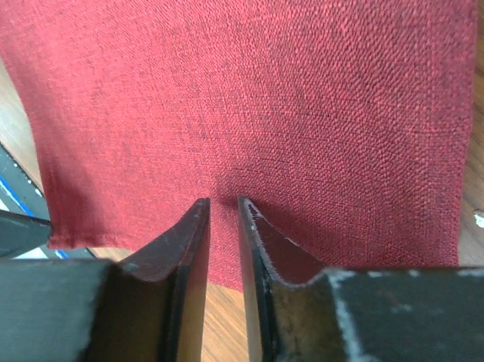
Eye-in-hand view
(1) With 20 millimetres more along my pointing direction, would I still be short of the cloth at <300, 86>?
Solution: no
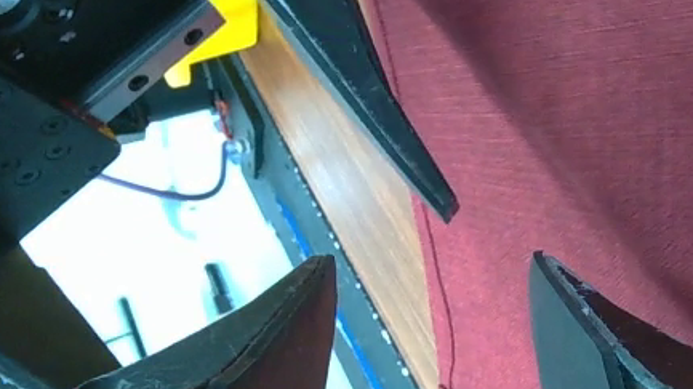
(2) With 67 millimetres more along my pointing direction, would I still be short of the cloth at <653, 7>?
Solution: no
